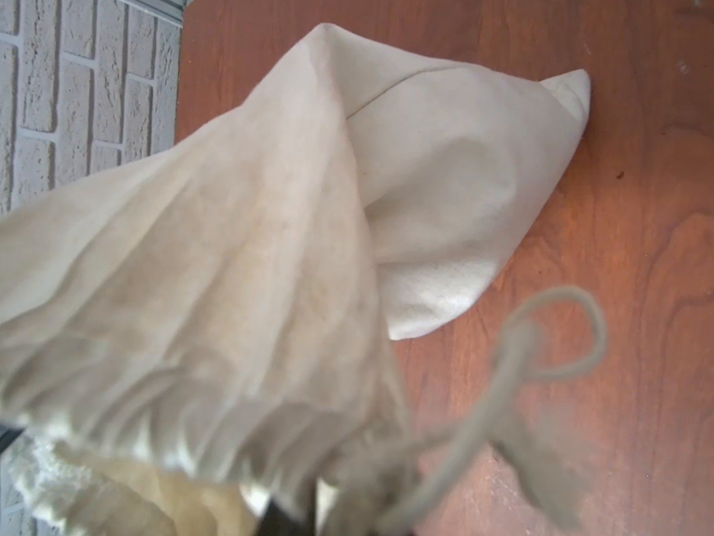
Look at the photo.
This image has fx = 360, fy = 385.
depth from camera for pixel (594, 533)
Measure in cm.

20.5 centimeters

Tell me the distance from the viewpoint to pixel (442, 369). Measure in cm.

26.0 centimeters

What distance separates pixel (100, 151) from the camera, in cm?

55.3 centimeters

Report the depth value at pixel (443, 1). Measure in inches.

10.0 inches

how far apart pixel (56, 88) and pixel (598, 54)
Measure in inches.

26.9 inches

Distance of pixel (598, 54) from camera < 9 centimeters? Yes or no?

no

